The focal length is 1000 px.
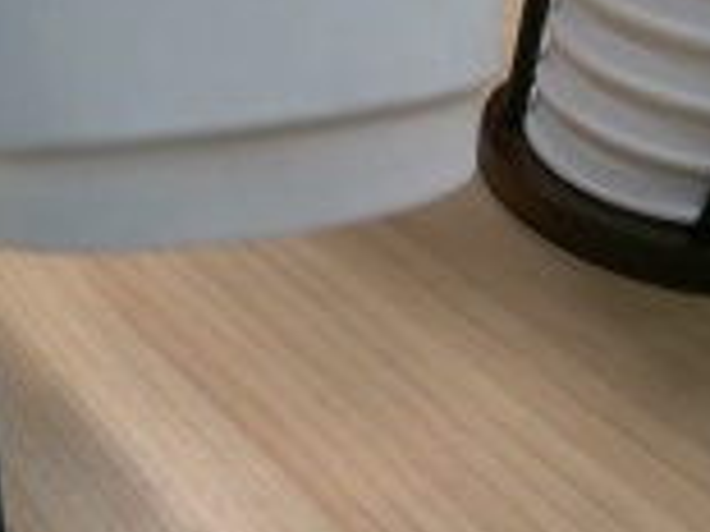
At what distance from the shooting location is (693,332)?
0.776ft

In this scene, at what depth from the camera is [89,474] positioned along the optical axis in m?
0.179

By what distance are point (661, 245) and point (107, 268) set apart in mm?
132

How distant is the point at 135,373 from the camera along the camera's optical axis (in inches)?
7.98

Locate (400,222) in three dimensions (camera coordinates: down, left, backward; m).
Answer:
(-0.011, -0.011, -0.259)

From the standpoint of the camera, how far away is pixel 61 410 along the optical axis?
0.628ft

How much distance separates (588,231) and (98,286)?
119 millimetres

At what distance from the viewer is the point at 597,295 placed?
0.243 m

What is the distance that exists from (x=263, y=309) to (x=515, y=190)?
8.0 cm

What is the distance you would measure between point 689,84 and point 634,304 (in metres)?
0.052

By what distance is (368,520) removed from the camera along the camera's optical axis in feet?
0.587

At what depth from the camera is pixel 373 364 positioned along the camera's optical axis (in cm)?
21.4

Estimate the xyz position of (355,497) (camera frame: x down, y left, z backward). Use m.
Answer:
(0.043, 0.000, -0.183)

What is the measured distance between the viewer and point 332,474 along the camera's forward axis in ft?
0.613

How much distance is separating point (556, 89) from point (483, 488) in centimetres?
11.5

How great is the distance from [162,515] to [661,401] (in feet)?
0.358

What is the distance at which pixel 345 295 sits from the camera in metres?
0.232

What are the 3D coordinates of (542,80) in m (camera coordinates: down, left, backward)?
(-0.047, -0.048, -0.265)
